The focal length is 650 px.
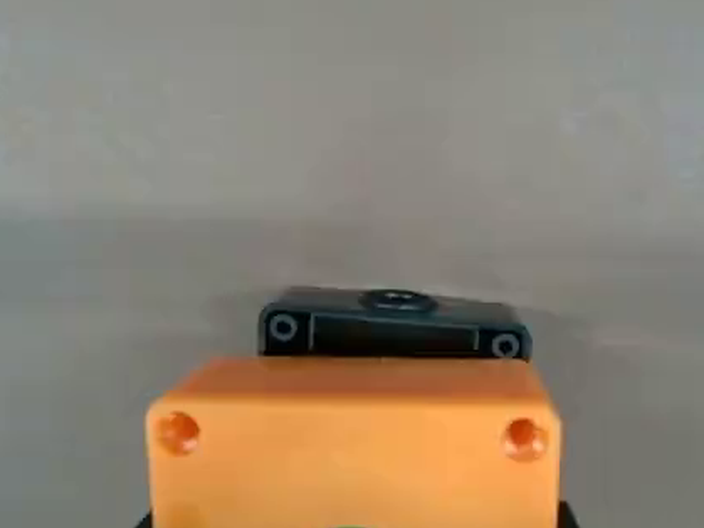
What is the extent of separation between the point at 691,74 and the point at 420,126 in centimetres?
7.7

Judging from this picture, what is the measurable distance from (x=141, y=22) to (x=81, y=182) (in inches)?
1.94

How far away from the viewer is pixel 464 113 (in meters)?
0.186

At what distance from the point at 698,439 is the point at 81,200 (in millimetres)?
200

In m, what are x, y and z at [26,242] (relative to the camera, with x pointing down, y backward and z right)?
(-0.006, -0.204, -0.098)

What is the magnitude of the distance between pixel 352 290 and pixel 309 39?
72 mm

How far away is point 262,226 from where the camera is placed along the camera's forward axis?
196 mm

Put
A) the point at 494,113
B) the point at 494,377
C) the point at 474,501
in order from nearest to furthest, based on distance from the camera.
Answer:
1. the point at 474,501
2. the point at 494,377
3. the point at 494,113

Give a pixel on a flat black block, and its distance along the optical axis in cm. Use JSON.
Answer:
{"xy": [397, 325], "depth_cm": 16.4}

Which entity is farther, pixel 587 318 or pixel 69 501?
pixel 69 501

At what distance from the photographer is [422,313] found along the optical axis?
0.169 meters

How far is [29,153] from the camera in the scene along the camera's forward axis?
0.200 meters

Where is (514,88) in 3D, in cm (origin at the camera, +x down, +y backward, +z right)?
(-4.9, -18.4, 4.6)

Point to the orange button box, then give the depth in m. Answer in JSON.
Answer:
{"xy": [348, 463], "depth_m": 0.120}

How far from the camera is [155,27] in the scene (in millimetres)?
193

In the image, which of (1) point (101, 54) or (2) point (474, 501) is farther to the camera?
(1) point (101, 54)

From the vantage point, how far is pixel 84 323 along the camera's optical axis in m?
0.205

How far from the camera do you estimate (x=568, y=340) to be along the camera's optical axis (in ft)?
0.623

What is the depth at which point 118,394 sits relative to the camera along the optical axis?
20.6 centimetres
